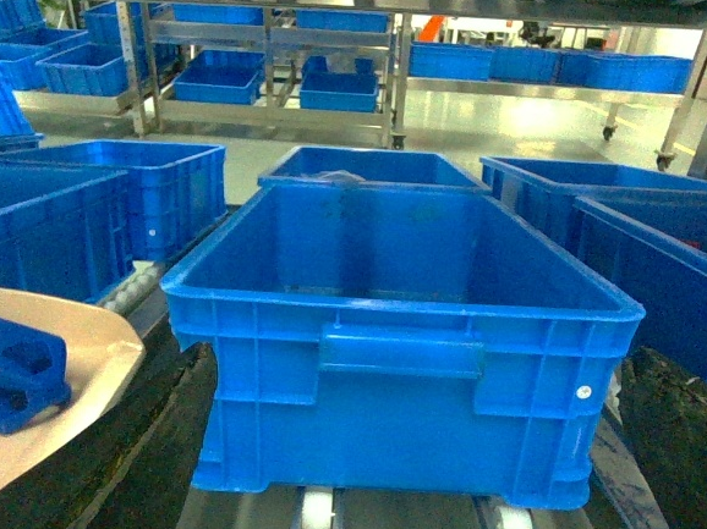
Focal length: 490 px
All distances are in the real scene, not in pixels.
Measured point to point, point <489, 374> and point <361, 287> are 0.444m apart.
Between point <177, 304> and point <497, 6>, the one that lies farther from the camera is point <497, 6>.
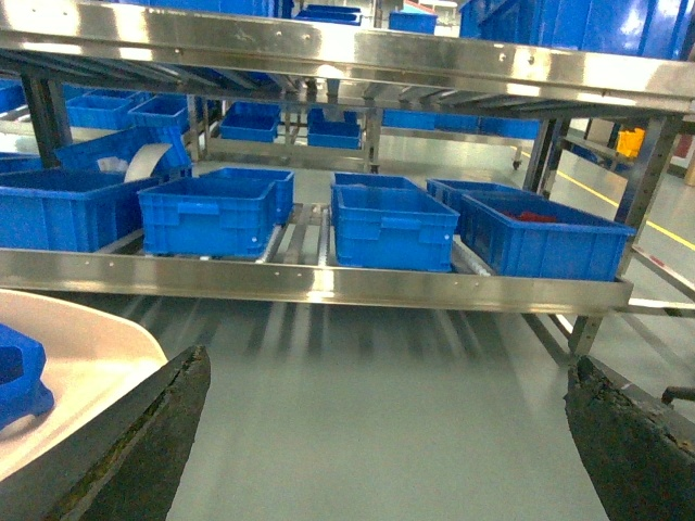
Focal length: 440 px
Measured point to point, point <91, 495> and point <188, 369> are 0.030m apart.
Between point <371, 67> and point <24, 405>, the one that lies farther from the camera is point <371, 67>.
